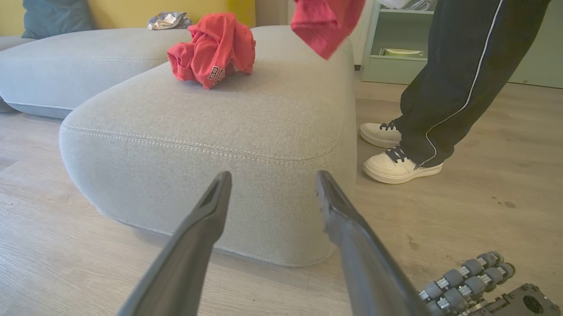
> Getting the blue-grey pillow at [53, 16] to the clothing means moving it which way on screen, right or left?
right
> When the blue-grey pillow at [53, 16] is moved over to the clothing, does it end up farther from the camera or closer to it?
closer
